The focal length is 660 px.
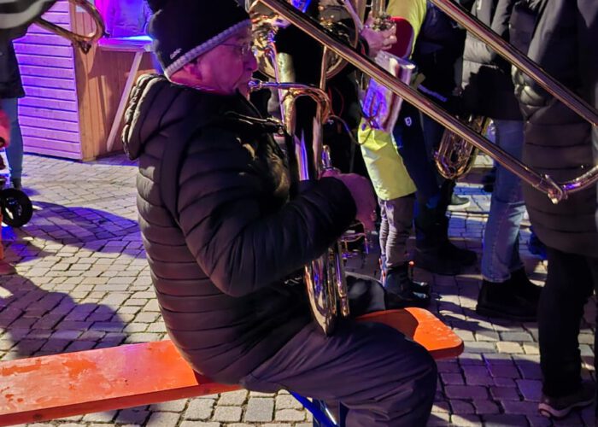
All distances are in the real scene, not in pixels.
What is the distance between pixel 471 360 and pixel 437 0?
2258 mm

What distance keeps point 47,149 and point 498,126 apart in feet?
21.4

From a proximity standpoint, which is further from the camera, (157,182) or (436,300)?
(436,300)

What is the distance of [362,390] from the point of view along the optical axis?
2051mm

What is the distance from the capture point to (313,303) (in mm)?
2078

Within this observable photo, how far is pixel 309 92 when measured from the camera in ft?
6.73

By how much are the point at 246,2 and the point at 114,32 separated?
21.9ft

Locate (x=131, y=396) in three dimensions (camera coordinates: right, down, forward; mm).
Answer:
(-559, 610, 2197)

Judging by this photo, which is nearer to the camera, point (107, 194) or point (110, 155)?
point (107, 194)

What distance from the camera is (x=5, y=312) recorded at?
4188mm

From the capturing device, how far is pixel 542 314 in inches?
112

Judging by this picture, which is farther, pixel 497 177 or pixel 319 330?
pixel 497 177

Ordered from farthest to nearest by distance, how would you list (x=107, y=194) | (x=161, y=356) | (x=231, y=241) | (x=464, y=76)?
(x=107, y=194) > (x=464, y=76) > (x=161, y=356) > (x=231, y=241)

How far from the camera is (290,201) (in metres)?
1.94

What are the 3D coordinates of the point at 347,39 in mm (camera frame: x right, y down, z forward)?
(177, -637, 2418)

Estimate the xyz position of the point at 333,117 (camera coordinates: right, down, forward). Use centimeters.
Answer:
(12, -34, 233)

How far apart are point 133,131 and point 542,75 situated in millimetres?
1189

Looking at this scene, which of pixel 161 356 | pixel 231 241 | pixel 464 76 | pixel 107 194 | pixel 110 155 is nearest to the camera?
pixel 231 241

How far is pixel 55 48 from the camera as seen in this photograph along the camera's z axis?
802cm

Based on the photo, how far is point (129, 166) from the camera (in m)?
8.01

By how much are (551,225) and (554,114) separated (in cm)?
44

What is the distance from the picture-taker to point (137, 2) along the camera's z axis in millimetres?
8648

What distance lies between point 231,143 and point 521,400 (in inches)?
80.7
